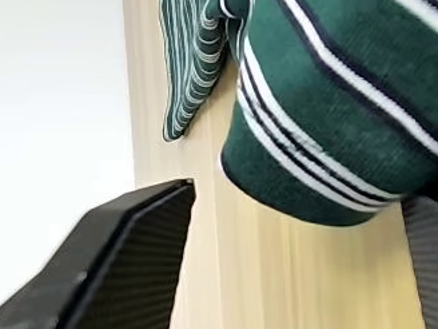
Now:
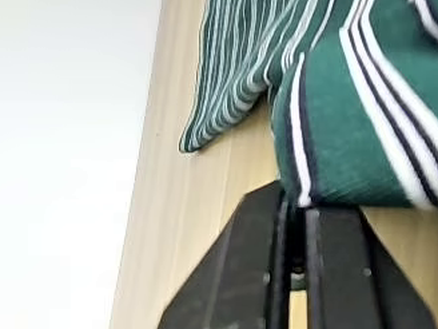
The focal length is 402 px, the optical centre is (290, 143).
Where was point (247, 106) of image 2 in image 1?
[214, 58]
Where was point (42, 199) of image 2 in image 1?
[42, 206]
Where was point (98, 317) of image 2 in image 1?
hidden
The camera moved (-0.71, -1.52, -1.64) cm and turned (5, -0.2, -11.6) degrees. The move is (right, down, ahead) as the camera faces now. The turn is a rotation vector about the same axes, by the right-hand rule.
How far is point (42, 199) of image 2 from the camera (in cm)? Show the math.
Match in image 1: (42, 206)
Lens distortion: small
Without the rotation = (42, 206) rotated by (-5, 0.2, 11.6) degrees = (30, 190)
Parallax in x = 30 - 42 = -12 px
Pixels from centre = 30 - 290 = -260 px
Depth = (focal length * move right - pixels from centre * move ahead) / parallax = (402 * (-0.71) - (-260) * (-1.64)) / (-12) = (-285.42 - 426.4) / (-12) = -711.82 / (-12) = 59.3 cm
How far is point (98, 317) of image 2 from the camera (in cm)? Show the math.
Match in image 1: hidden, so can't triangulate
Depth by eye ≈ 61.4 cm
